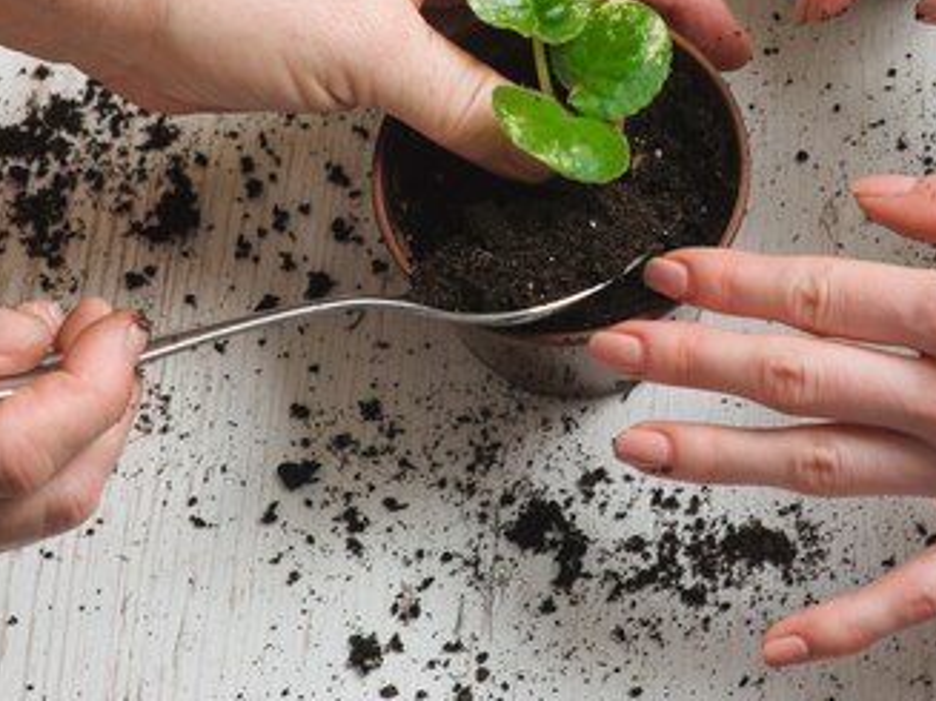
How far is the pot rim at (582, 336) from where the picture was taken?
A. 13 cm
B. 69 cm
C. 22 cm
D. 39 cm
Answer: B. 69 cm
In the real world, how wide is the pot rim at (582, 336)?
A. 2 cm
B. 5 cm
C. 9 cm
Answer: C. 9 cm
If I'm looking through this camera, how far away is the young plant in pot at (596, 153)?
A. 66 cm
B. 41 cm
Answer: A. 66 cm
